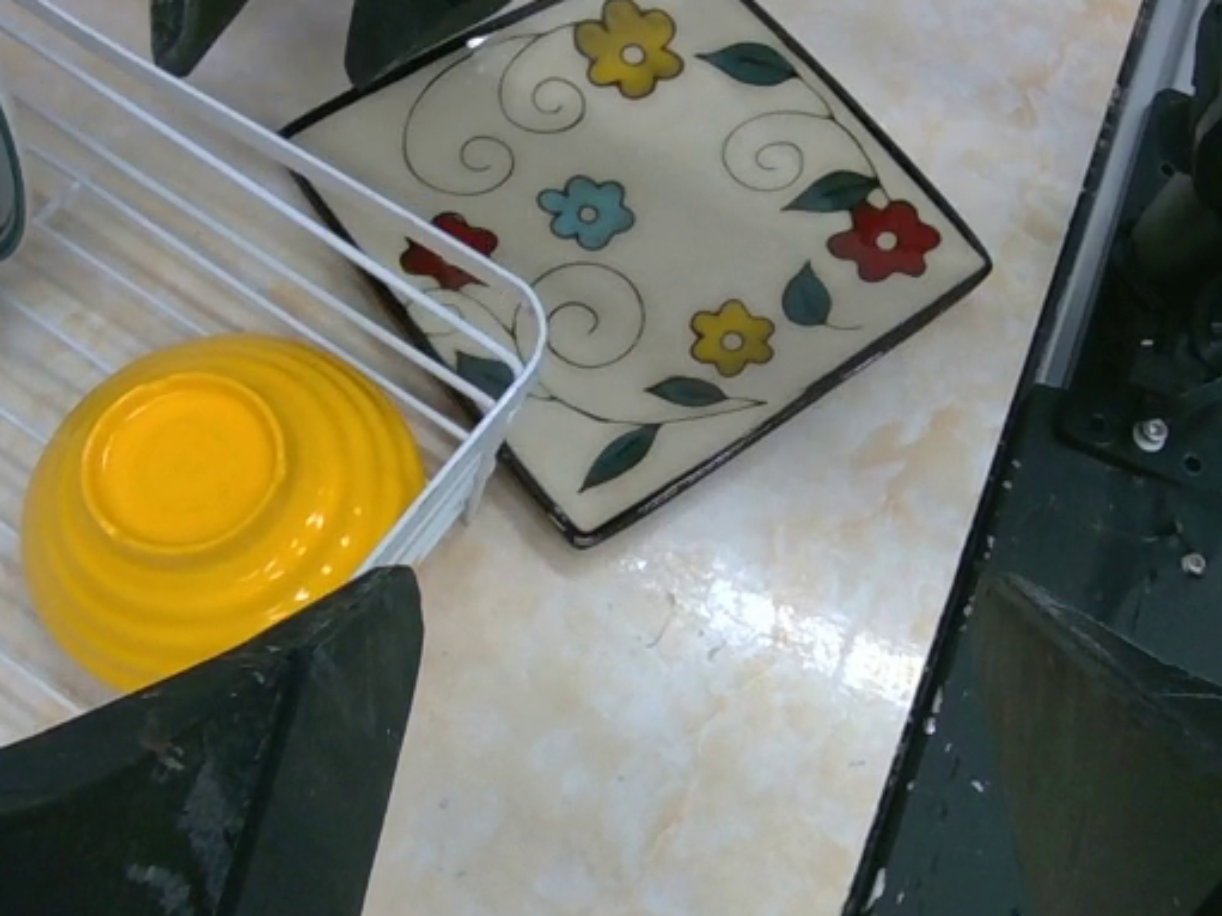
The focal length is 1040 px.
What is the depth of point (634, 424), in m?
0.381
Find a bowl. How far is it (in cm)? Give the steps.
Location: (230, 472)
Opposite edges: (33, 594), (378, 390)
Apparent span = √((378 − 33)² + (594 − 390)²) = 401 px
Physical span ≈ 11.6 cm
Distance from the camera = focal length × physical span ÷ apparent span = 1040 × 11.6 ÷ 401 = 30.1 cm
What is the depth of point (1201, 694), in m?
0.098
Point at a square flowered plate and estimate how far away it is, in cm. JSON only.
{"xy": [625, 142], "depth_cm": 43.4}
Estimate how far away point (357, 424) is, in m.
0.317
